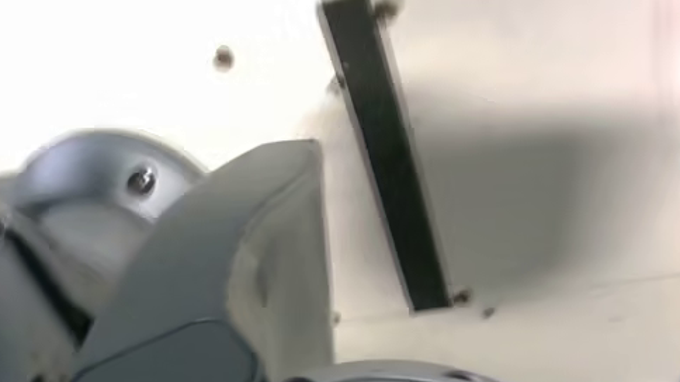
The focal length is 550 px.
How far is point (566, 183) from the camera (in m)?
0.219
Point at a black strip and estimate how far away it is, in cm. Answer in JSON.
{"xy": [354, 41], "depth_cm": 20.2}
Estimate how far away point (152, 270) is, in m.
0.084
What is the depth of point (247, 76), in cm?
21.3
